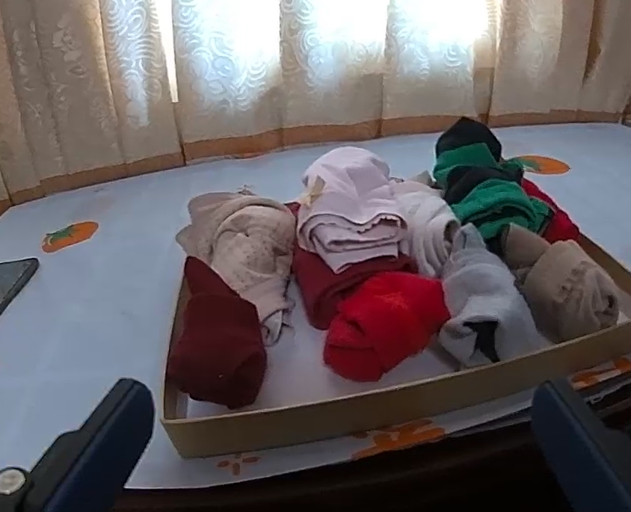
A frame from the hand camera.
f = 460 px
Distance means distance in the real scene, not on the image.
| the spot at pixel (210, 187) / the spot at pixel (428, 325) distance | 41.6 centimeters |
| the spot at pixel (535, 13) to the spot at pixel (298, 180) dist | 46.7 centimeters |
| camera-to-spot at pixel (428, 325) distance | 23.9 centimeters |
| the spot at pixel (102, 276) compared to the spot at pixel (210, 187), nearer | The spot at pixel (102, 276) |
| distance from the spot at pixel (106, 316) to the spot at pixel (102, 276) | 7.2 centimeters |
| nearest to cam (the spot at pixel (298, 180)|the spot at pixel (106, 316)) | The spot at pixel (106, 316) |
